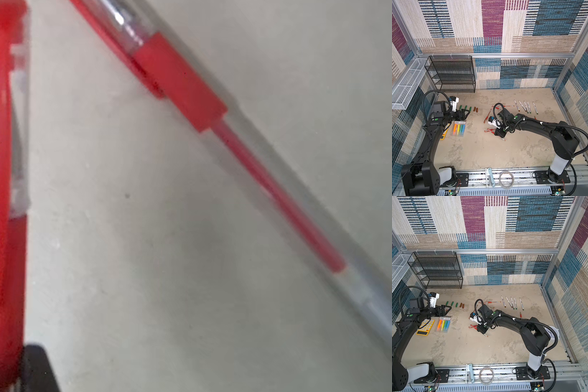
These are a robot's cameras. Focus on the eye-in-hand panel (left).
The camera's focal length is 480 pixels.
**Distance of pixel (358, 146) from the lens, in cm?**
16.5 cm

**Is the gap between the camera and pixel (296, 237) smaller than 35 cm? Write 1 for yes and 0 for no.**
1

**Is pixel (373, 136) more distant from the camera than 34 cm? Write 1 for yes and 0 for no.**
0

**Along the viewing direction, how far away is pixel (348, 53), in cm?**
16.2 cm

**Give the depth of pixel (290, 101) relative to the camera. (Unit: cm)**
16.2 cm

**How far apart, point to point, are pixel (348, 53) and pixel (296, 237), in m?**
0.051 m

